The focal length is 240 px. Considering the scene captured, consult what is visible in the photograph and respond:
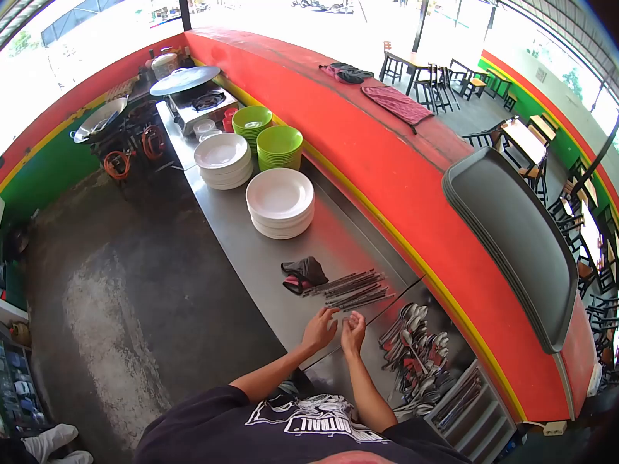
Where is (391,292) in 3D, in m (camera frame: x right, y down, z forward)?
(0.288, 0.211, 0.778)

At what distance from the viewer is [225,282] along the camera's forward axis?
1.475 m

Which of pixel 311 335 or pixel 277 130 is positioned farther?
pixel 277 130

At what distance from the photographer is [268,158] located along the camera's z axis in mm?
884

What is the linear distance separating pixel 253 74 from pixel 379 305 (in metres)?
1.215

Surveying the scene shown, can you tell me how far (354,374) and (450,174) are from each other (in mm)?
522

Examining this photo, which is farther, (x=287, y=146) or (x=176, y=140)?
(x=176, y=140)

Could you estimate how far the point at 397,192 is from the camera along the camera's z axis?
0.685m

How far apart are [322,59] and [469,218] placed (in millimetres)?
925

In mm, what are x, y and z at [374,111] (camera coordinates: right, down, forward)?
(202, -363, 633)

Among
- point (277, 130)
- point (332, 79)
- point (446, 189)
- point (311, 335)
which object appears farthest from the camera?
point (277, 130)

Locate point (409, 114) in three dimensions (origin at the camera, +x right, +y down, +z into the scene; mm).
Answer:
(330, -376, 651)

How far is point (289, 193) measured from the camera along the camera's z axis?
0.788 metres

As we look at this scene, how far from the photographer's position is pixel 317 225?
91.9cm

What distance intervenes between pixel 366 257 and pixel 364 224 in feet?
0.438

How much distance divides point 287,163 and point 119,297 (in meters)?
1.713

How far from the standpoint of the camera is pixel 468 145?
0.628 metres

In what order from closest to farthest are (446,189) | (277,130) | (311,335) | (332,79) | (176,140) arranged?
(446,189)
(311,335)
(332,79)
(277,130)
(176,140)

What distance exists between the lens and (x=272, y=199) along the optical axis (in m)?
0.782

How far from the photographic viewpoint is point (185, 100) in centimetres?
121.5

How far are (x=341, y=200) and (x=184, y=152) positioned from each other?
0.889 meters

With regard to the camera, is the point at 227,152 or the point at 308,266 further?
the point at 227,152

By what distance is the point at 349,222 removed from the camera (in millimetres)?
911
